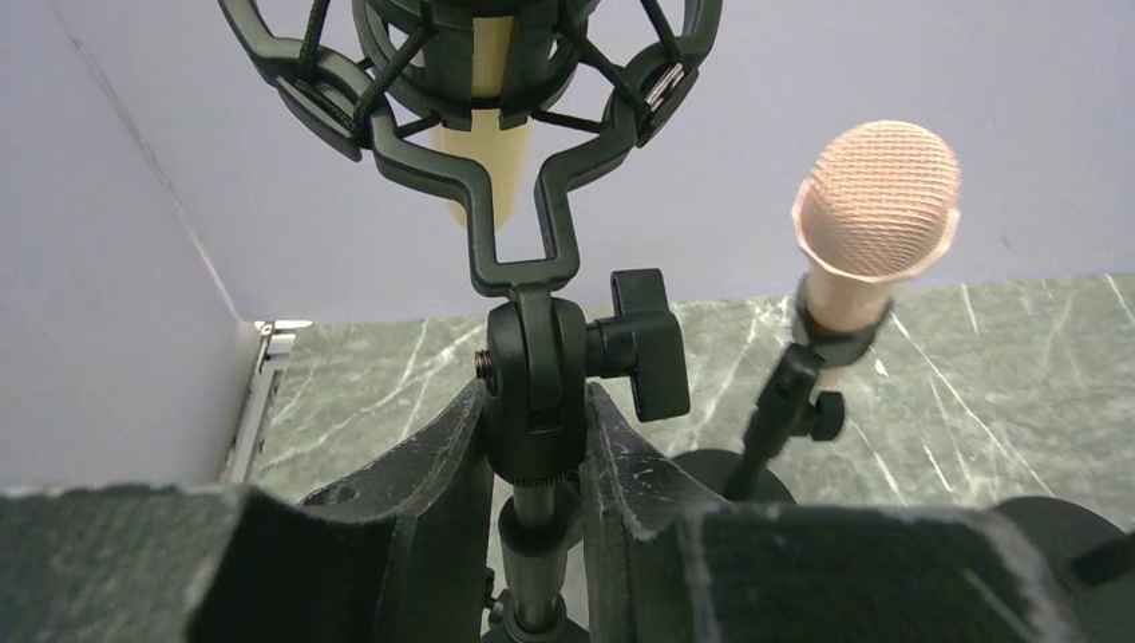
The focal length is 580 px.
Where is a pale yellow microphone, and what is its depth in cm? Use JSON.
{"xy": [877, 200], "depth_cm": 17.1}
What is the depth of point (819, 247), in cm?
19.4
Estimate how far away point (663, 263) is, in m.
0.508
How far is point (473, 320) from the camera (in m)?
0.522
